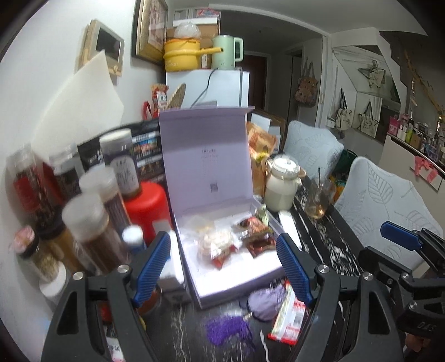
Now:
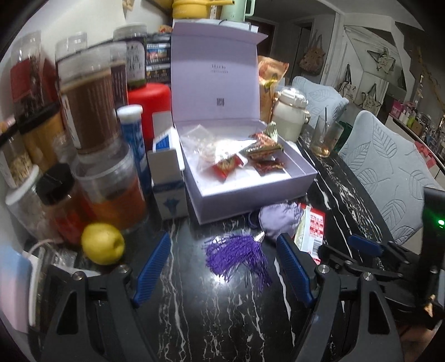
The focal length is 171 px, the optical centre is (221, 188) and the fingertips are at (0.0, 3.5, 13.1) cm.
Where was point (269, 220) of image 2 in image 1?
[256, 305]
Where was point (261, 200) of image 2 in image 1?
[251, 287]
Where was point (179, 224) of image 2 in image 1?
[185, 308]
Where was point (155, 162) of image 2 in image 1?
[161, 282]
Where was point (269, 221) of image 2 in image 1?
[256, 306]
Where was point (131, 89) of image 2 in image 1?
[129, 199]
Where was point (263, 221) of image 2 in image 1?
[251, 305]
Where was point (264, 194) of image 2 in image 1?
[253, 283]
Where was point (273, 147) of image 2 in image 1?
[263, 232]
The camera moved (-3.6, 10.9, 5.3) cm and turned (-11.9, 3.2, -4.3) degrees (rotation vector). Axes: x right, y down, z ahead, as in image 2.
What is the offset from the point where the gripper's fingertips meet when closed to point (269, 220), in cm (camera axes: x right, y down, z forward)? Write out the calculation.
In image 1: (256, 305)
Lens distortion: too large to triangulate
Estimated depth ≈ 23.2 cm
Right of the camera ≈ 6.8 cm
Down from the camera ≈ 4.5 cm
From the fingertips = (right, down, depth) - fingertips = (6.8, 4.5, 23.2) - (0.0, 3.5, 13.1) = (6.8, 1.0, 10.1) cm
Between the fingers? no
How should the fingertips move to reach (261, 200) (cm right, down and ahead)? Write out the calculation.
In image 1: (251, 287)
Lens distortion: too large to triangulate
Estimated depth ≈ 26.2 cm
Right of the camera ≈ 6.3 cm
Down from the camera ≈ 2.0 cm
From the fingertips = (right, down, depth) - fingertips = (6.3, 2.0, 26.2) - (0.0, 3.5, 13.1) = (6.3, -1.5, 13.1) cm
Between the fingers? no
